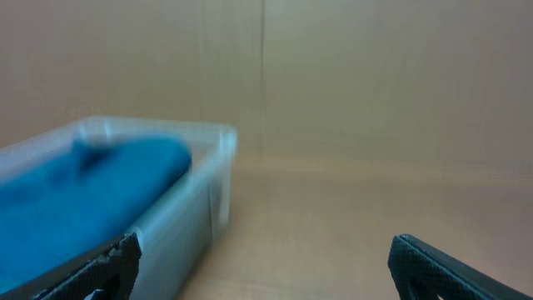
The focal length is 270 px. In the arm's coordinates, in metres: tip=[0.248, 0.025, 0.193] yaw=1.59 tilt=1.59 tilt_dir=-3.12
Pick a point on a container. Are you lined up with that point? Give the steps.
Container: pixel (181, 223)
Going straight down, the gripper lands: below the image
Offset right in the image ≈ -0.093 m
Offset up in the image ≈ 0.162 m
Image right, in the arm's axes = (cos(yaw), sin(yaw)) = (cos(1.59), sin(1.59)) = (-0.019, 1.000)
Image up, in the arm's axes = (-sin(yaw), cos(yaw)) = (-1.000, -0.019)
Move = offset right × image right + offset up × image up = -0.093 × (-0.019, 1.000) + 0.162 × (-1.000, -0.019) = (-0.160, -0.096) m
Target = tip + move = (0.248, 0.025) + (-0.160, -0.096) = (0.088, -0.071) m
Distance to move = √((-0.160)² + (-0.096)²) = 0.187 m
Lined up (within 0.02 m)? 0.187 ≥ 0.02, so no
